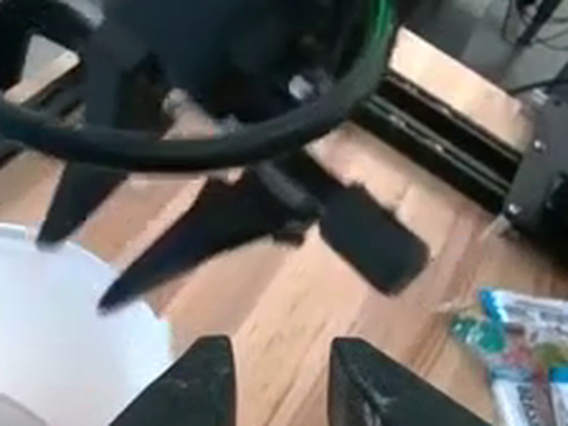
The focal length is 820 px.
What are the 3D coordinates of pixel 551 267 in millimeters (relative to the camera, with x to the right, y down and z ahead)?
(215, 45, 685)

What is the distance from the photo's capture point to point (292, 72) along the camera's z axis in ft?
0.843

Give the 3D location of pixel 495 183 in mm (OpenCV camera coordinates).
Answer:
(175, -24, 707)

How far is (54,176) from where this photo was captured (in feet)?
1.758

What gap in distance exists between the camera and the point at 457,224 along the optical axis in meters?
0.676

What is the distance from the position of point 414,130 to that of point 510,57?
7.257ft

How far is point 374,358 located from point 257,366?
416mm

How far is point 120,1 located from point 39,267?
6.07 inches

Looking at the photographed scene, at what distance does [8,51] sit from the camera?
609 millimetres

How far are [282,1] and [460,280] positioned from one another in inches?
16.76

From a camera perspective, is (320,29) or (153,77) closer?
(320,29)

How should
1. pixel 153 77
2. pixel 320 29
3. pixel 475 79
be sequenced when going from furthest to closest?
1. pixel 475 79
2. pixel 153 77
3. pixel 320 29

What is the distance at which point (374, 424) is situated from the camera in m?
0.082

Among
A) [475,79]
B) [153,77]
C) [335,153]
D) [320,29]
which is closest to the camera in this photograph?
[320,29]

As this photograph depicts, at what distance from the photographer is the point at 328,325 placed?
1.806 feet

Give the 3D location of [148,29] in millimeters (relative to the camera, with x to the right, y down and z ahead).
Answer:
(-42, -56, 249)

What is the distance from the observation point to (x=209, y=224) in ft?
0.946

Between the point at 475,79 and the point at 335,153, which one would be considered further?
the point at 475,79

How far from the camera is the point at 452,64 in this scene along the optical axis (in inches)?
32.83

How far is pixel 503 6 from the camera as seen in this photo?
300.5 cm

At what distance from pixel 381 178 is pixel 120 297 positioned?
40.2 centimetres

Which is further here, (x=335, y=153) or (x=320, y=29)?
(x=335, y=153)

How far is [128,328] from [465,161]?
426 millimetres
